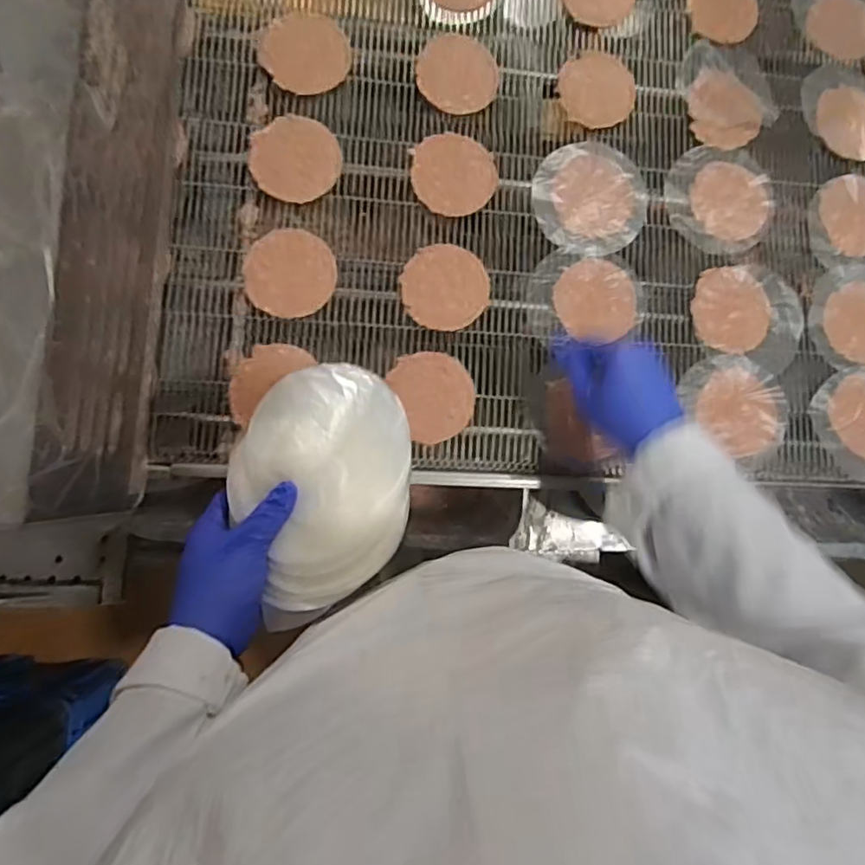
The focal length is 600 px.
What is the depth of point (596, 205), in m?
0.638
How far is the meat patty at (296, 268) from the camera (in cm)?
58.2
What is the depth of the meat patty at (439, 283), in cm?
60.5
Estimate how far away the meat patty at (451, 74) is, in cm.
63.9
